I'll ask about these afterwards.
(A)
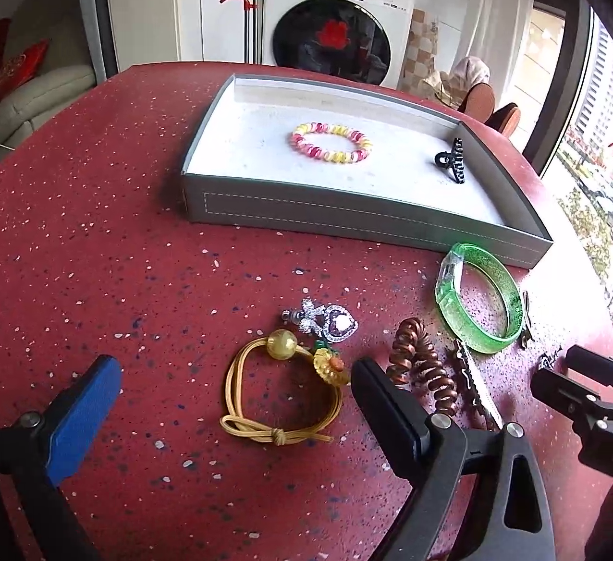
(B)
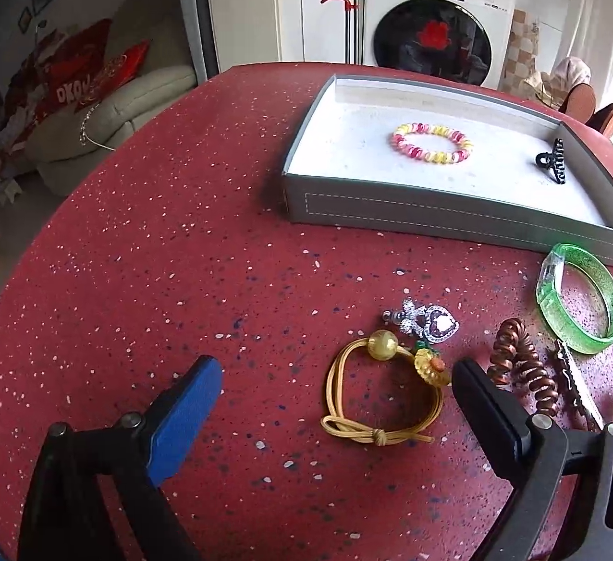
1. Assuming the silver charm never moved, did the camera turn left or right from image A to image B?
Left.
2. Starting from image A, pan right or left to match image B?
Left.
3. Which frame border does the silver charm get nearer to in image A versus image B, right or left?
Left.
